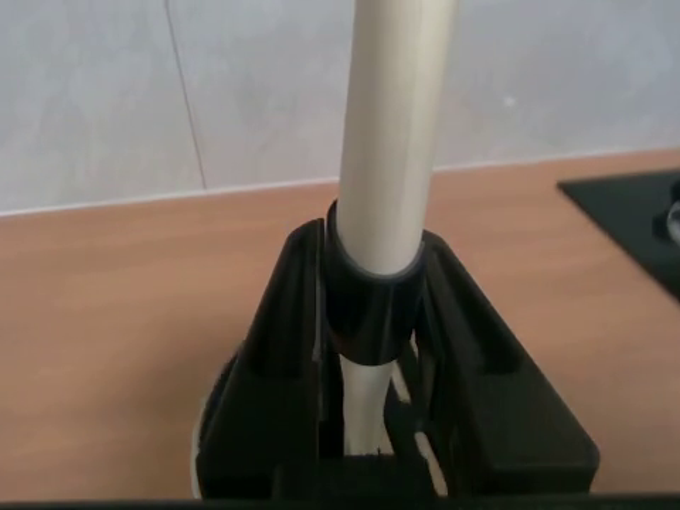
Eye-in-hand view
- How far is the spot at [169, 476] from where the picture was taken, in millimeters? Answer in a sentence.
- The spot at [169, 476] has a depth from the camera of 361 millimeters.
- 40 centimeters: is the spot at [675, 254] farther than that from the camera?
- yep
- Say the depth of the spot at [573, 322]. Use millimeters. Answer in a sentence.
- Measured from the camera, the spot at [573, 322] is 530 millimeters away.
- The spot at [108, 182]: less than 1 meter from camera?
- yep
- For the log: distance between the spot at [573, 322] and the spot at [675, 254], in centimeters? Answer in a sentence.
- The distance from the spot at [573, 322] to the spot at [675, 254] is 23.1 centimeters.
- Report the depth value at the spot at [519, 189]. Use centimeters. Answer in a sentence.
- Measured from the camera, the spot at [519, 189] is 73.9 centimeters away.
